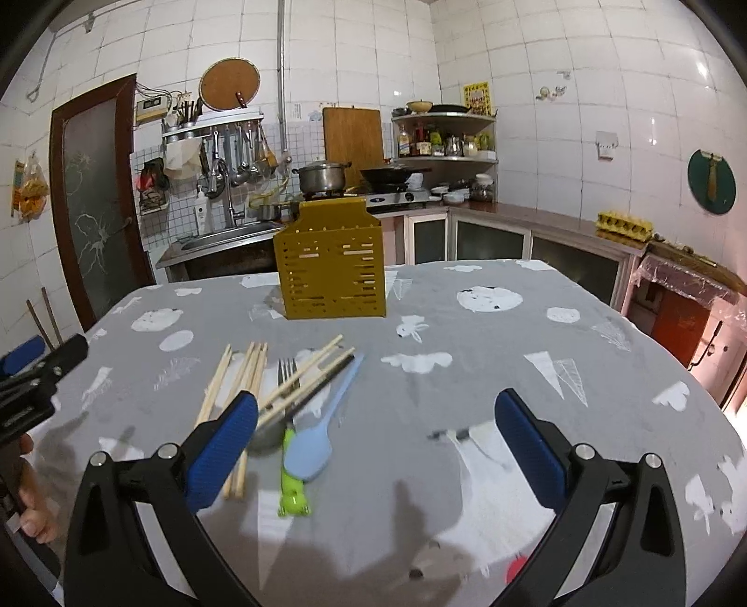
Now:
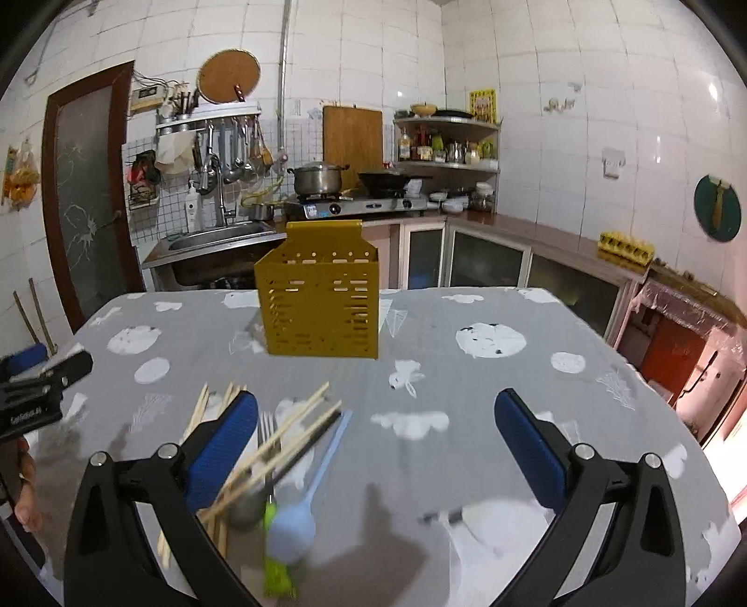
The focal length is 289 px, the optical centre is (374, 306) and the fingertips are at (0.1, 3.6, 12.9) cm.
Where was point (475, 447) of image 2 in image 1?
[478, 378]
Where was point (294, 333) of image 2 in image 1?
[309, 296]
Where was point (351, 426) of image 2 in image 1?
[363, 366]
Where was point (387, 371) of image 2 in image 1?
[394, 324]
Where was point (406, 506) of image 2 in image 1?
[415, 427]
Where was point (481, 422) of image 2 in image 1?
[482, 359]
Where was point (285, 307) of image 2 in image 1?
[300, 272]
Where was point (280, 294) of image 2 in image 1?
[294, 261]
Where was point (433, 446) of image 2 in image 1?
[439, 378]
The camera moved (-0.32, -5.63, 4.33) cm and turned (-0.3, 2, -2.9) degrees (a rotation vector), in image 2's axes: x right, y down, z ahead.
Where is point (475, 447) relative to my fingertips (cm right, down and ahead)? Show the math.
Match in image 1: (478, 378)
Lens distortion: too large to triangulate
Depth by eye ≈ 23.9 cm
Right of the camera ≈ 9.6 cm
Down from the camera ≈ 13.4 cm
From the fingertips = (right, down, depth) - fingertips = (9.6, 13.4, 23.9) - (0.1, 3.6, 12.9) = (9.5, 9.8, 11.0) cm
Between the fingers? no
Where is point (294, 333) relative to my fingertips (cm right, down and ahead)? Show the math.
Match in image 1: (309, 296)
Lens distortion: small
With the camera's turn undone = (309, 296) rotated by (0.3, -2, 2.9) degrees = (299, 291)
Shift in y = 291 - 333 = -42 px
Pixels from centre = 291 - 306 = -15 px
Depth = (focal length * move down - pixels from centre * move ahead) / shift = (289 * (-5.63) - (-15) * 4.33) / (-42) = (-1627.07 - (-64.95)) / (-42) = -1562.12 / (-42) = 37.2 cm
Right of the camera ≈ -10.6 cm
Down from the camera ≈ 3.5 cm
From the fingertips = (right, down, depth) - fingertips = (-10.6, 3.5, 37.2) - (0.1, 3.6, 12.9) = (-10.7, -0.1, 24.3) cm
Between the fingers? no
